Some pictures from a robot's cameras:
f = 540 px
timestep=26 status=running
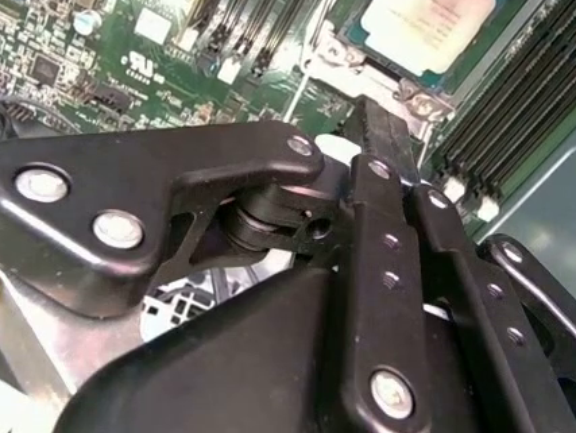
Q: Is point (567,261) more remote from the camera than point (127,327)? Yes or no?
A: yes
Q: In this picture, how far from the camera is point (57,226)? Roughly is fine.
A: about 3 inches
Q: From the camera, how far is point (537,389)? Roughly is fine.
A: about 3 inches
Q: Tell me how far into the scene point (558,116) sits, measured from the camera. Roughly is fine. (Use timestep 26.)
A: about 9 inches
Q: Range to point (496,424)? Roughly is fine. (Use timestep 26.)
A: about 3 inches
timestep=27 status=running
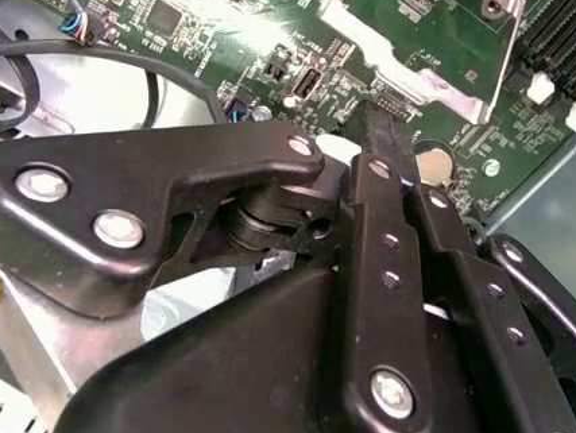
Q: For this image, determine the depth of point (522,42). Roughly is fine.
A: about 8 inches
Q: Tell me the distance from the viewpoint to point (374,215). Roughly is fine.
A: about 4 inches
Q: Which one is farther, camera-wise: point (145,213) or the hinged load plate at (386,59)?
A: the hinged load plate at (386,59)
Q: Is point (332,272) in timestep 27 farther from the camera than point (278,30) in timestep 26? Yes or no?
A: no
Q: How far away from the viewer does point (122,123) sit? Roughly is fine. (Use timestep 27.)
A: about 10 inches
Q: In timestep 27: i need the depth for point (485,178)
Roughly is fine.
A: about 9 inches
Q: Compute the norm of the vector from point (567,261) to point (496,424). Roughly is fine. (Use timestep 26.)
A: about 6 inches
